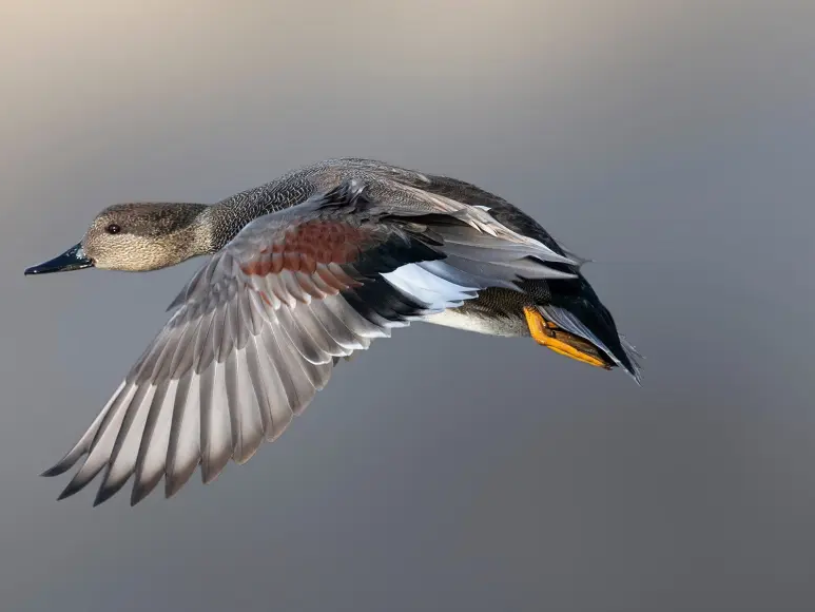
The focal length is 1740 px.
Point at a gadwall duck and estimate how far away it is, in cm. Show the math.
Pixel: (312, 307)
Edges: (47, 472), (556, 242)
Apparent span = √((556 − 47)² + (472 − 242)²) = 559 px
Real span ≈ 43.0 cm
Distance from the camera = focal length × real span ÷ apparent span = 1740 × 43.0 ÷ 559 = 133.8 cm
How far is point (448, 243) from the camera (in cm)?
135.3
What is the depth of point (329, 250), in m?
1.332
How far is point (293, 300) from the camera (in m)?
1.328
